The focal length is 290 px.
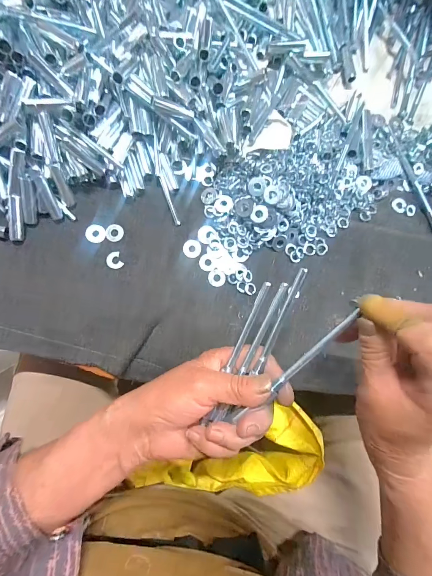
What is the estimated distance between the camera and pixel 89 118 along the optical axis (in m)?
0.278

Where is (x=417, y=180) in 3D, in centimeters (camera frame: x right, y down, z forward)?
(24.5, -13.0, 35.7)

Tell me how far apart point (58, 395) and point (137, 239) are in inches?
7.76

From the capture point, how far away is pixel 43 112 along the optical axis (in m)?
0.275

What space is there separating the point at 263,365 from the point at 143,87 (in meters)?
0.298

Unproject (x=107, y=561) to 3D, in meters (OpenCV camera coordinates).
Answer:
(-0.078, 0.196, 0.211)

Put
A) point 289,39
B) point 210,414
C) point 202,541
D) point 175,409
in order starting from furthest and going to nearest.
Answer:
point 289,39 > point 202,541 > point 210,414 > point 175,409

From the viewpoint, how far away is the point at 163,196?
1.040 feet

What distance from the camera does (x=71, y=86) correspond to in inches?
11.27

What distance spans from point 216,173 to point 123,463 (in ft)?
0.955

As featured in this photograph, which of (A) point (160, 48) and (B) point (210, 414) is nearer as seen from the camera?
(B) point (210, 414)

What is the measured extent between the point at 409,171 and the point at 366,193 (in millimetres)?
66

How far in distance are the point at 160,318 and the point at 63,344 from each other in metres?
0.094

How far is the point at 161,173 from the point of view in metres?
0.315

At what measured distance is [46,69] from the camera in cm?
27.5

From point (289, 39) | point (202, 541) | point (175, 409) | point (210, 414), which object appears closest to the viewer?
point (175, 409)

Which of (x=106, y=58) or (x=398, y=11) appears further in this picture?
(x=398, y=11)

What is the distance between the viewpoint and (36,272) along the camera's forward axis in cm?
29.1

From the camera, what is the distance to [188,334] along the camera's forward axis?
0.971 ft

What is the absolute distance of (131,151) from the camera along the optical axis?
1.013ft

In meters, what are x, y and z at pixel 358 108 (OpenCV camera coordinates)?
(0.173, -0.218, 0.357)

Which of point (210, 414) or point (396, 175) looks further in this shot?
point (396, 175)

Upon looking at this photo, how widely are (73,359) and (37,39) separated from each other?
0.993 ft
